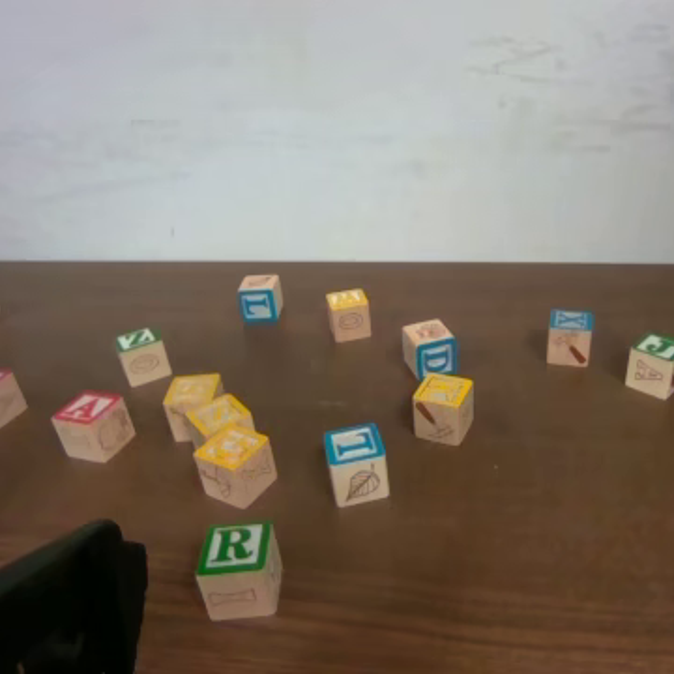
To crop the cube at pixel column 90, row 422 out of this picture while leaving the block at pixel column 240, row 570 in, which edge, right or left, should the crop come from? left
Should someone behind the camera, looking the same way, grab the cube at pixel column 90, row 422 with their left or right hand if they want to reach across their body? right
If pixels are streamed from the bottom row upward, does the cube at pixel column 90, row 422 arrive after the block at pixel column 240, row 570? yes
